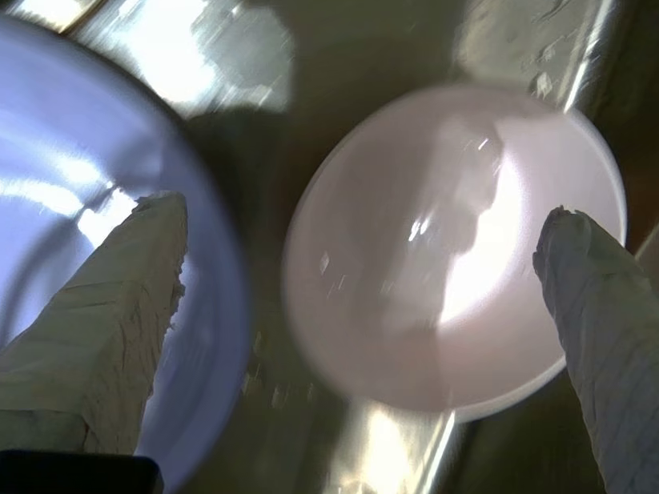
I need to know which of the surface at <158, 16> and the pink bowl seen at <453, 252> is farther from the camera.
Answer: The pink bowl seen at <453, 252>.
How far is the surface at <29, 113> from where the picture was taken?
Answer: 0.176m.
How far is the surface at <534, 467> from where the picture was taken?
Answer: 0.233m.
